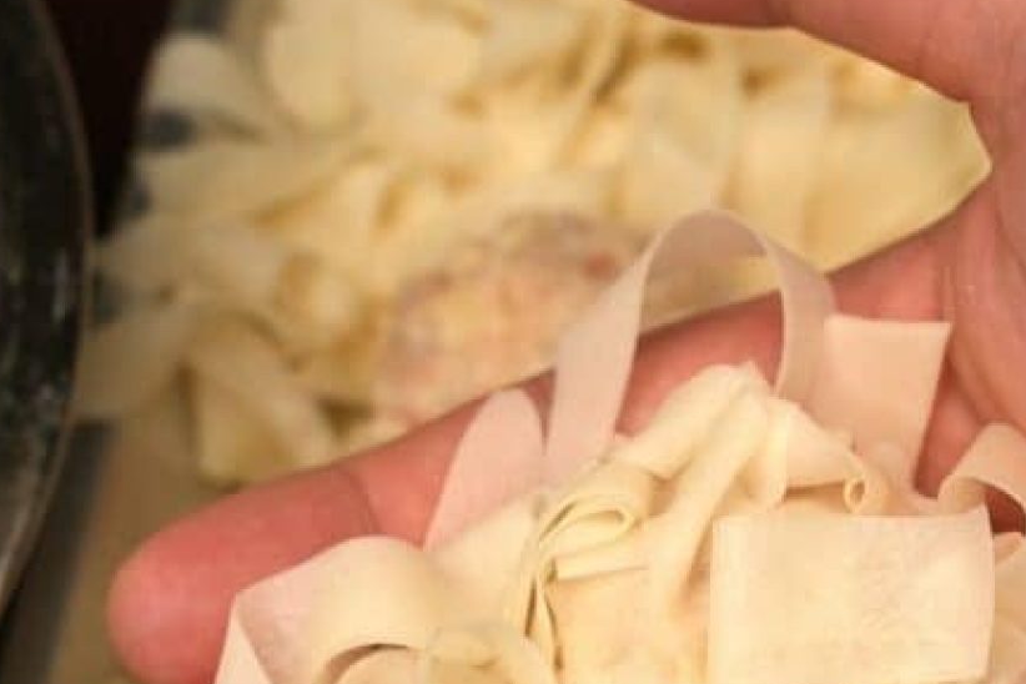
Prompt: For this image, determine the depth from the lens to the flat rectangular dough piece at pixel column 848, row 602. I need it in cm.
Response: Somewhere near 30.9 cm.

